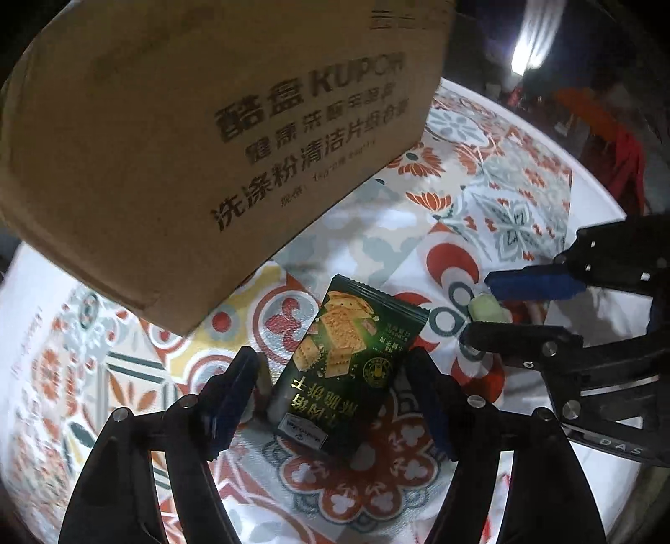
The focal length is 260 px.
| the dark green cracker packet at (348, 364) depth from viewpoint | 11 centimetres |
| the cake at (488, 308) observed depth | 12 centimetres |
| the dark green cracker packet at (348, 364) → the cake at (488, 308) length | 8 centimetres |
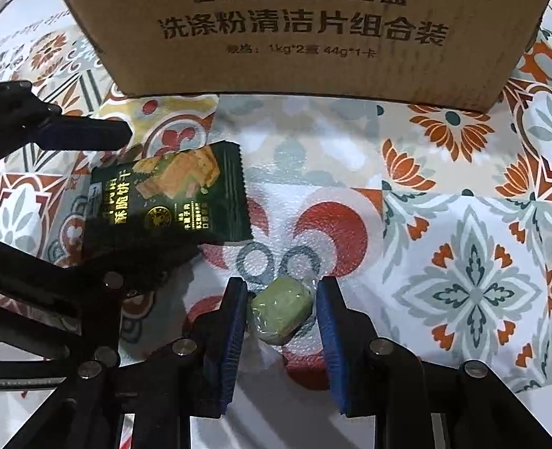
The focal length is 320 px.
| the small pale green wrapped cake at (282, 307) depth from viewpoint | 12 centimetres |
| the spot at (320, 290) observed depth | 11 centimetres |
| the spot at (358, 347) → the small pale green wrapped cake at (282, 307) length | 5 centimetres |
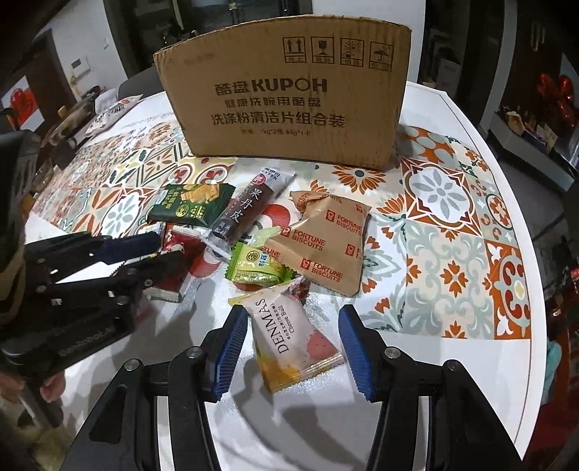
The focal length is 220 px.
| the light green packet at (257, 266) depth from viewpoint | 15 centimetres |
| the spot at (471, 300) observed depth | 13 centimetres |
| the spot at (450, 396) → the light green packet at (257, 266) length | 13 centimetres |
